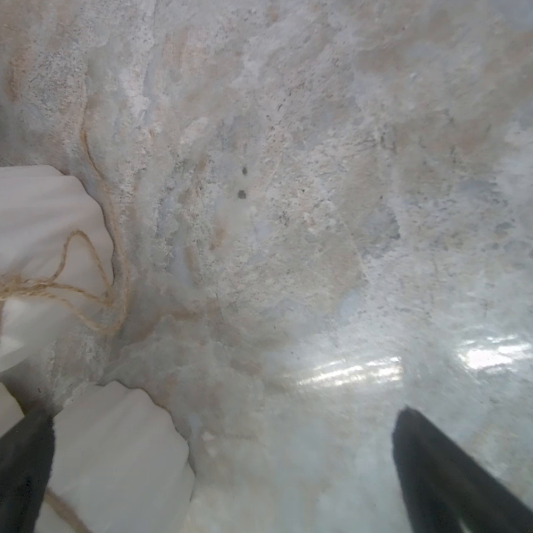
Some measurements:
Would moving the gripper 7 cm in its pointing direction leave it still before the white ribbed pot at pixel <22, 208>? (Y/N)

Y

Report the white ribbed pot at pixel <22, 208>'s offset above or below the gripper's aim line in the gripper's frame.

up by 1.7 cm

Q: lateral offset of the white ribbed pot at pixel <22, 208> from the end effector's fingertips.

left by 10.1 cm

